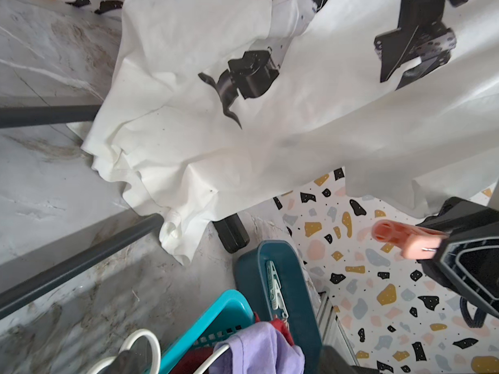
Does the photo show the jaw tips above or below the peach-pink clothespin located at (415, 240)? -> Below.
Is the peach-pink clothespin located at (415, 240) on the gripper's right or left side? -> Right.
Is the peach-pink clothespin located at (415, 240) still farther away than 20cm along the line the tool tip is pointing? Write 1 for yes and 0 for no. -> 0
